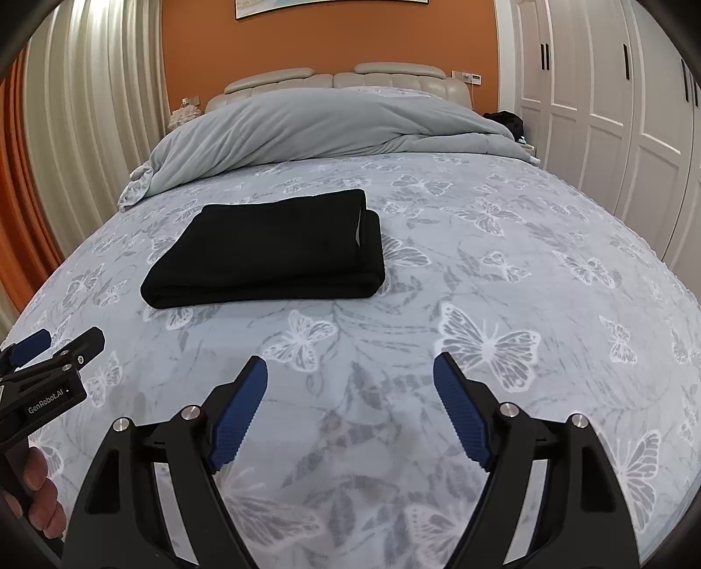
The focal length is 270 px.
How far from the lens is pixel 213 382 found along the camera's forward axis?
214mm

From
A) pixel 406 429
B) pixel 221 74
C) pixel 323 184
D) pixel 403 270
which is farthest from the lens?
pixel 221 74

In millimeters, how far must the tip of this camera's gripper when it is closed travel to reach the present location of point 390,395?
95

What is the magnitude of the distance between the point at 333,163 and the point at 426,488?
837 mm

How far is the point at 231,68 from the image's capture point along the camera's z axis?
140.9 cm

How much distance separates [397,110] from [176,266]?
2.926ft

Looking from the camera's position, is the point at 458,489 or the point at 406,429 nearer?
the point at 458,489

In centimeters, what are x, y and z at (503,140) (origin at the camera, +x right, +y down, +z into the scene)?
(66.8, -62.2, 90.5)

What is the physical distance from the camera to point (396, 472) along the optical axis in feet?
0.50

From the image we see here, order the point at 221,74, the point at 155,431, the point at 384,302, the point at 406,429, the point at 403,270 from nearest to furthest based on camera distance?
the point at 155,431
the point at 406,429
the point at 384,302
the point at 403,270
the point at 221,74

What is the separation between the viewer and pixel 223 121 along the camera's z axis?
0.74m

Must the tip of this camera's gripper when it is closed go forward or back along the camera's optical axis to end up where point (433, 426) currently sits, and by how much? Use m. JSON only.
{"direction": "forward", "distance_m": 0.047}

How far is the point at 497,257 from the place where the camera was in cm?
34.1

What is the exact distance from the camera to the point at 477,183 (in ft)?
2.00

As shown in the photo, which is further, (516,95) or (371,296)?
(516,95)

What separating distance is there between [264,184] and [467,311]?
0.62m

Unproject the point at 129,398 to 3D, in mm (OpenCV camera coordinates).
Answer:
(-227, 118, 190)

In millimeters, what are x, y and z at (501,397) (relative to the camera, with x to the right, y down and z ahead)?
(128, 94, 186)

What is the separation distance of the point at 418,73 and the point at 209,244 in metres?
1.81

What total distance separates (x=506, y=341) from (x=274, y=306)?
0.813 ft

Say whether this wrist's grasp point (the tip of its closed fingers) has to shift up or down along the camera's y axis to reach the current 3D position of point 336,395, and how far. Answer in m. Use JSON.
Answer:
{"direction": "down", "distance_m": 0.053}

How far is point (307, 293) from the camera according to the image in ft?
0.95

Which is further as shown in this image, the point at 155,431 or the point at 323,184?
the point at 323,184

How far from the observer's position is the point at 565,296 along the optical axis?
26.6 centimetres

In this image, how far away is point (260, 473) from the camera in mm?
152

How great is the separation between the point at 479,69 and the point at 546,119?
0.66m

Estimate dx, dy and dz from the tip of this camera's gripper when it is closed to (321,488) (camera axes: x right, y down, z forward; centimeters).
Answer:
(-2.0, 10.2, 1.5)
